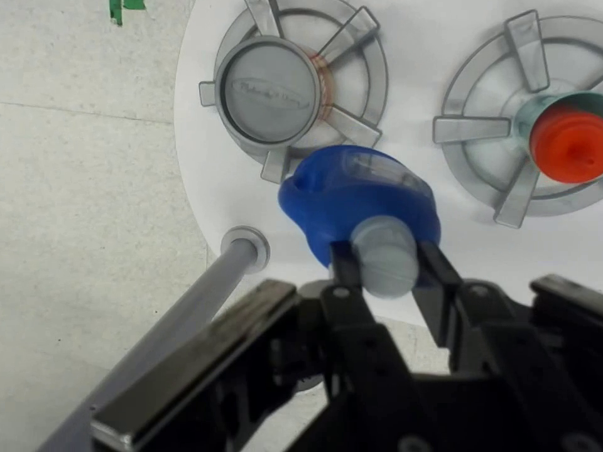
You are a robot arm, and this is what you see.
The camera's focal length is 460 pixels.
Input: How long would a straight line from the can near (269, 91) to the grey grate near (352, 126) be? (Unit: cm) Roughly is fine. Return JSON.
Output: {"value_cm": 8}
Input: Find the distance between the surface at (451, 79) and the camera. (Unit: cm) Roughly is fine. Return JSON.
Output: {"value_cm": 34}
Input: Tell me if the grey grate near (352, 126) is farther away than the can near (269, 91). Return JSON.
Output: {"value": true}
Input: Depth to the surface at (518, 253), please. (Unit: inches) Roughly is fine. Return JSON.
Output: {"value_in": 14}
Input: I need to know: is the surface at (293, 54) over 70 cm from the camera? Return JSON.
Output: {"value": false}
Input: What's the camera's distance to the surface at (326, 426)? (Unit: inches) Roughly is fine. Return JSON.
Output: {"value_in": 3}
